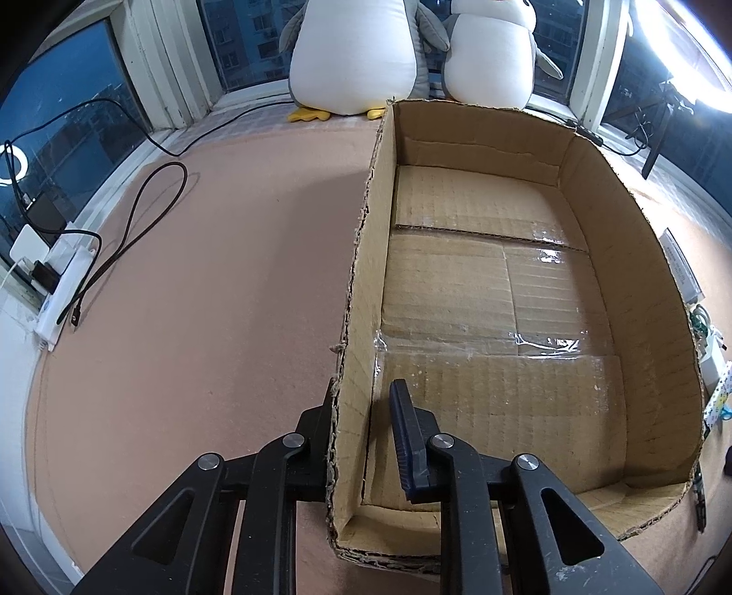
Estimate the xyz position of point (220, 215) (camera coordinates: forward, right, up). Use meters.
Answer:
(0.210, -0.127, 0.083)

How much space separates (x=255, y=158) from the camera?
25.2cm

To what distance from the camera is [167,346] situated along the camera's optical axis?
155mm

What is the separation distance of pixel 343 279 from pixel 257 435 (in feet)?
0.338

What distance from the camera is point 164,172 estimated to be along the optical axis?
0.911ft

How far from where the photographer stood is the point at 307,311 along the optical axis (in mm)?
160

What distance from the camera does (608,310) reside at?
0.139 m

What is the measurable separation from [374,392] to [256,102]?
0.500 m

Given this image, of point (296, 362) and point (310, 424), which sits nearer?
point (310, 424)

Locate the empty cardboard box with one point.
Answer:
(641, 293)

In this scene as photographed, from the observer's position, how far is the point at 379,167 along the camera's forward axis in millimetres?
136

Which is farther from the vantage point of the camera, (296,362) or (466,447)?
(296,362)

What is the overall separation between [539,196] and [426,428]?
21.2 cm

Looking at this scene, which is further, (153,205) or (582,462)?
(153,205)

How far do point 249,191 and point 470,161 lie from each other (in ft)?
0.643

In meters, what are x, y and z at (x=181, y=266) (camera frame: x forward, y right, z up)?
(0.187, -0.148, 0.036)

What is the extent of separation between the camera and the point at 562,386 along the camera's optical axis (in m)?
0.122

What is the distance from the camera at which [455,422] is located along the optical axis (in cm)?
12.2
